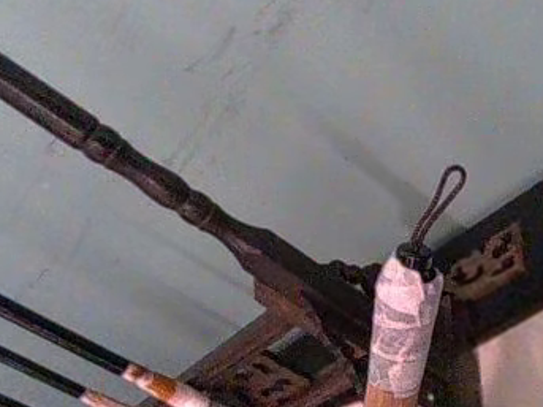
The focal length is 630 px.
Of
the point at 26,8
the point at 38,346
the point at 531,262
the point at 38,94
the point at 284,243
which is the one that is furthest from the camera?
the point at 38,346

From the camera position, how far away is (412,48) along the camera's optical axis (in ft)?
1.03

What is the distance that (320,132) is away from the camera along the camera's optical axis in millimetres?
360

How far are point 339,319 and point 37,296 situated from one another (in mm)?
334

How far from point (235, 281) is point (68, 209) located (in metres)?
0.12

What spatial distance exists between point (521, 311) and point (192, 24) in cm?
22.2

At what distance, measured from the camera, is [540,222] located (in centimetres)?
32.5

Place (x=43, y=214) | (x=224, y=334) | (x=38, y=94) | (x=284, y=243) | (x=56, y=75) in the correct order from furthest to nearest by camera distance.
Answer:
(x=224, y=334), (x=43, y=214), (x=56, y=75), (x=284, y=243), (x=38, y=94)

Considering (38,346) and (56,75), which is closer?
(56,75)

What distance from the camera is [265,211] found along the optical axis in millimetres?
409

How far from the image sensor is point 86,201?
0.43 m

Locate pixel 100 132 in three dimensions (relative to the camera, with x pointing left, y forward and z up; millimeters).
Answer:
(59, 229, 25)

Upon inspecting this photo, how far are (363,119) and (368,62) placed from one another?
36mm

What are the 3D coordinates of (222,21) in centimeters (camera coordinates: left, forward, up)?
(2.4, 32.6, 9.2)

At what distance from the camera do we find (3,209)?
1.482 feet

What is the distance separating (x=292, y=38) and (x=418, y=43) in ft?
0.21

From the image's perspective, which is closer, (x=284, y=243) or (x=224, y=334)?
(x=284, y=243)

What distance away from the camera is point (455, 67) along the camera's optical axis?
0.32 metres

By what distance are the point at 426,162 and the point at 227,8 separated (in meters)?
0.14

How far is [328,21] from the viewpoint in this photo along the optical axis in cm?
31.5

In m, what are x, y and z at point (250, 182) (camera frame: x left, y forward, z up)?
(0.012, 0.395, 0.013)

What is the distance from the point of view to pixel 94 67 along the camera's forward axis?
1.178 feet

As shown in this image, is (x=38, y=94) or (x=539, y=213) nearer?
(x=38, y=94)
